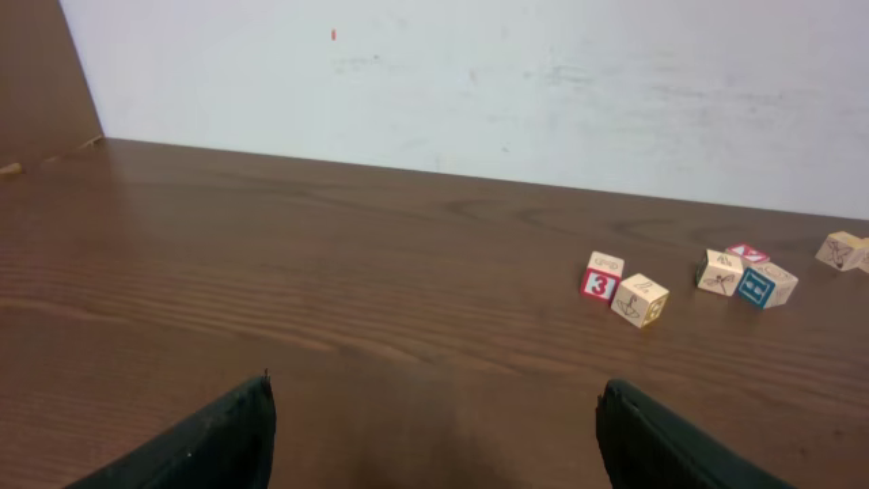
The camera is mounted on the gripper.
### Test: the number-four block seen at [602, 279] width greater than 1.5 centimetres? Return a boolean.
true

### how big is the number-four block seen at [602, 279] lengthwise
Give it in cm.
4.0 centimetres

